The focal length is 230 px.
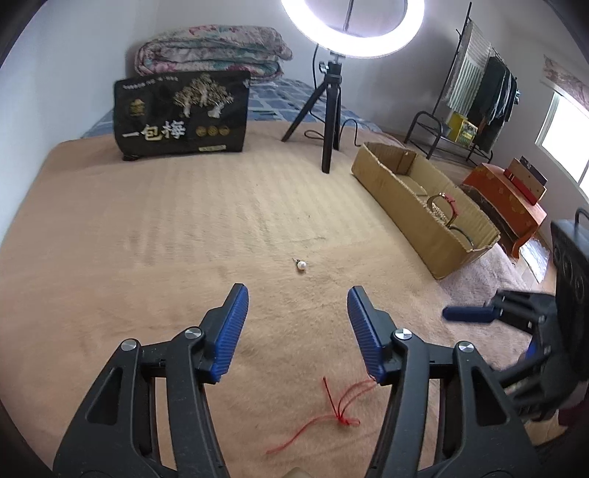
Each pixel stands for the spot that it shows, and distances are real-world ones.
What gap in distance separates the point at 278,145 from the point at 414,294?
14.06 inches

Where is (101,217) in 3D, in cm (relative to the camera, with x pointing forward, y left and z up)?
(20.9, 24.6, 1.9)

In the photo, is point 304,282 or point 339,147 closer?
point 304,282

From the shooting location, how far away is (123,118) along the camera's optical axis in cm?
25.1

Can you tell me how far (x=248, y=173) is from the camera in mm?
333

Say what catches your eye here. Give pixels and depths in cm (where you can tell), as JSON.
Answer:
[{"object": "black tripod", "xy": [330, 110], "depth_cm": 35.2}, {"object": "black printed bag", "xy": [180, 116], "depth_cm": 29.7}, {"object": "red cord", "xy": [341, 420]}, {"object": "clothes rack", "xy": [475, 96]}, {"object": "cardboard box", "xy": [401, 199], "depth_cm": 28.7}, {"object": "orange chest", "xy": [508, 206]}]

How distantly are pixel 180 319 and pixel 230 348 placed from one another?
11.1cm

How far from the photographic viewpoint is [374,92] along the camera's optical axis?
161.2 cm

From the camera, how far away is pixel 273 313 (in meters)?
0.188

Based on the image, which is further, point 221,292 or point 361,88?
point 361,88

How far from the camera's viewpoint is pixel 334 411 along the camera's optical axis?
0.133 metres

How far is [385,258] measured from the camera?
0.860 feet

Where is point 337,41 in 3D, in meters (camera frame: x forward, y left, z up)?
(0.266, -0.069, 0.309)

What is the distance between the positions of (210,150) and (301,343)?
330 mm

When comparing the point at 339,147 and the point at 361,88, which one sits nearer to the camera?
the point at 339,147

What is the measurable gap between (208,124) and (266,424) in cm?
39.4

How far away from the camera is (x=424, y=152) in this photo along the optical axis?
176.9cm

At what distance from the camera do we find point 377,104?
171.2 centimetres
